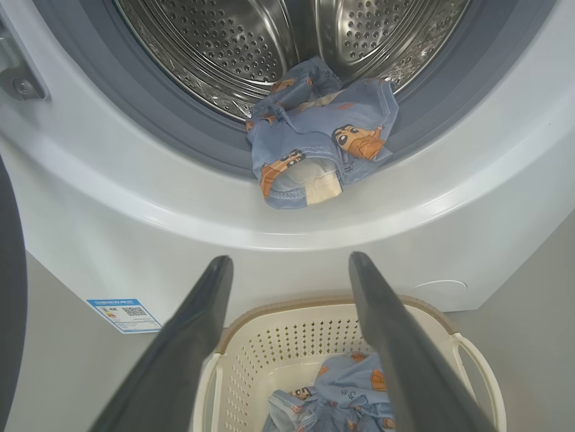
Prompt: distance camera the spot at (169, 133)
I need it in m.
Response: 0.23

Prompt: What's the range from the camera to the spot at (100, 127) (m)?
Response: 0.22

Prompt: How far into the scene is the spot at (258, 158), counting from the camera (m)?
Response: 0.24

Prompt: In this picture, how far from the camera is the spot at (338, 348) (m)?
Response: 0.42

Prompt: please estimate depth for the spot at (572, 106)
I need it in m.
Response: 0.21

Prompt: What depth does the camera see the spot at (465, 356) at (m)?
Response: 0.32

Prompt: Determine the distance from the spot at (338, 348) to the spot at (169, 133). I need it in m.
Response: 0.36

